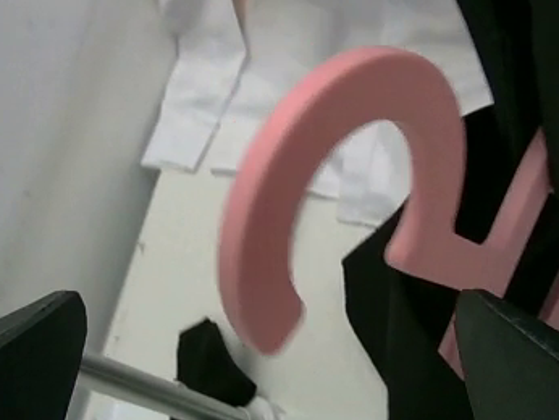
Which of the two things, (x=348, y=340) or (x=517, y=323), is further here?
(x=348, y=340)

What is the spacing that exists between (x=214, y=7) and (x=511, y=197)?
667 mm

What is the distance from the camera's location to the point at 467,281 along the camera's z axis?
0.636 ft

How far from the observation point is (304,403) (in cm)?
57.4

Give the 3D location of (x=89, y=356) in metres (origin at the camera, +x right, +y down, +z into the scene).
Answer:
(-0.119, 0.092, 0.394)

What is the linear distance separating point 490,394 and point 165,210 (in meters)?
0.664

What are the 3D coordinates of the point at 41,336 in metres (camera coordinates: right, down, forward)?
(-0.047, 0.025, 0.125)

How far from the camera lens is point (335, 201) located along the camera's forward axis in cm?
65.3

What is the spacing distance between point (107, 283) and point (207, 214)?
0.161 metres

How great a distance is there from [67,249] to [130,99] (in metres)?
0.208

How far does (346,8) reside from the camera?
2.405 ft

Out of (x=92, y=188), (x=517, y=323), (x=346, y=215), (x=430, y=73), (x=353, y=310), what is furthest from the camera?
(x=92, y=188)

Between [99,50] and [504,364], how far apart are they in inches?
28.89

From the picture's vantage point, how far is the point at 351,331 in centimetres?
58.2

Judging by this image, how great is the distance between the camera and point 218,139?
2.507ft

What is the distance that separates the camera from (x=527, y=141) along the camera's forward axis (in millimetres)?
207

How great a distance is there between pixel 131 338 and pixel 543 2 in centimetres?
61.7

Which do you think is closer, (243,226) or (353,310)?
(243,226)

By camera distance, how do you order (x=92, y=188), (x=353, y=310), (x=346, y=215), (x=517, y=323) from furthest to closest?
(x=92, y=188) → (x=346, y=215) → (x=353, y=310) → (x=517, y=323)

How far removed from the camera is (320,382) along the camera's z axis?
575 mm

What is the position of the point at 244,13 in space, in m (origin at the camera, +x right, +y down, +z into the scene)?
(-0.043, -0.244, 0.798)

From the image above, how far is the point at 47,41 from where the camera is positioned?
70.6cm
